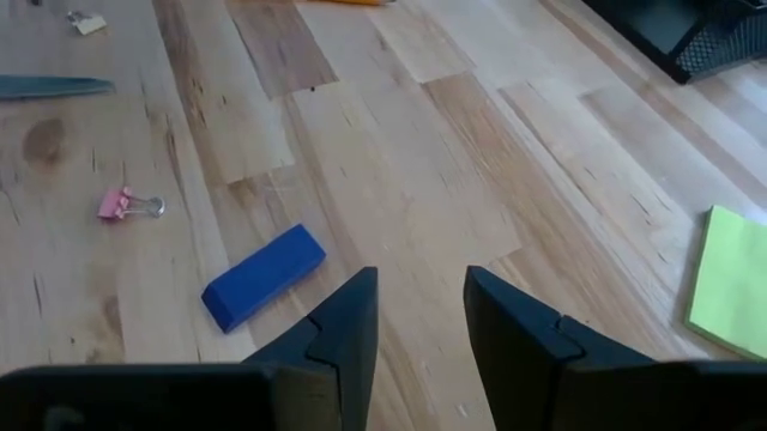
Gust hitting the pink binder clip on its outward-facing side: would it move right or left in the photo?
right
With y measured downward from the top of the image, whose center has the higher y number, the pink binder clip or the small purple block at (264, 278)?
the small purple block
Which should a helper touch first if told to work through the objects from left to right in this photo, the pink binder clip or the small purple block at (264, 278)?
the pink binder clip
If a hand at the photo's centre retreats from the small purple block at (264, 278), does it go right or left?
right
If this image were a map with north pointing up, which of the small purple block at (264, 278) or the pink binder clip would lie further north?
the pink binder clip
